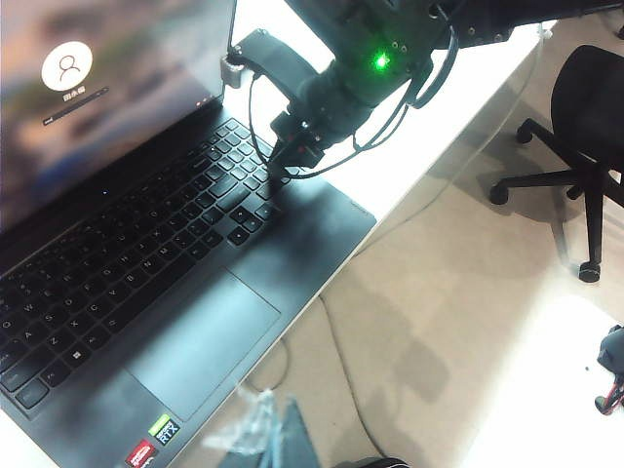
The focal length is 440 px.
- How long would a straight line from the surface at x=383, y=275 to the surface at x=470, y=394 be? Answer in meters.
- 0.406 meters
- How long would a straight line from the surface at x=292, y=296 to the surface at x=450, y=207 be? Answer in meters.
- 1.250 meters
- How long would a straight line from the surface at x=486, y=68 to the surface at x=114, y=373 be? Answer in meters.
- 0.676 meters
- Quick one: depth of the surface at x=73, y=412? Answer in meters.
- 0.337 meters
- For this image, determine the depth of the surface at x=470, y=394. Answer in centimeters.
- 121.9 centimeters
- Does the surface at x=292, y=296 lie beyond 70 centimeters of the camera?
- no
